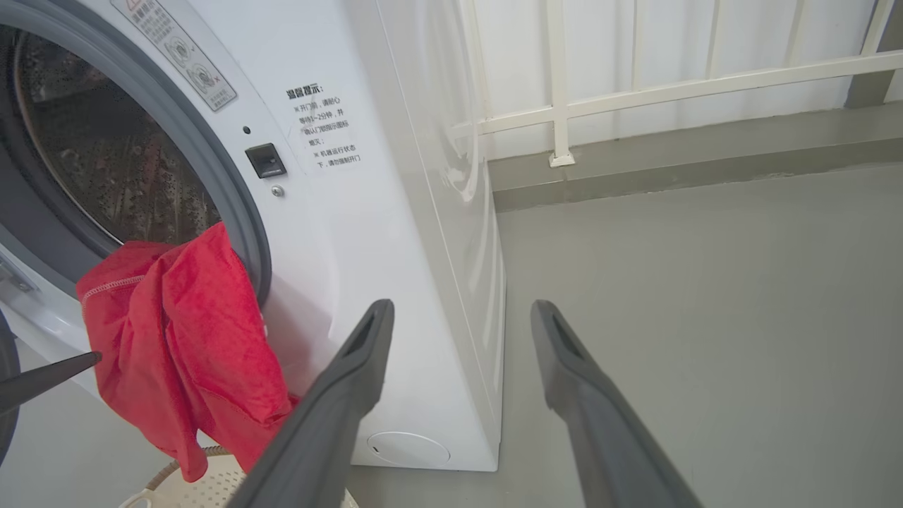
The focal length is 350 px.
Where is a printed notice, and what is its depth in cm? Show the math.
Position in the image: (318, 106)
Edges: (312, 83), (335, 167)
Apparent span = sqrt((335 - 312)^2 + (167 - 83)^2) = 87 px
Actual span ≈ 4.5 cm
Distance from the camera = focal length * actual span / apparent span = 350 * 4.5 / 87 = 18.1 cm
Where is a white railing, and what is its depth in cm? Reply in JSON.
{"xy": [578, 108], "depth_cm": 90.1}
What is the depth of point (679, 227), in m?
0.776
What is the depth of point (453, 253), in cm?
30.6
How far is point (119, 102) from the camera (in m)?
0.463
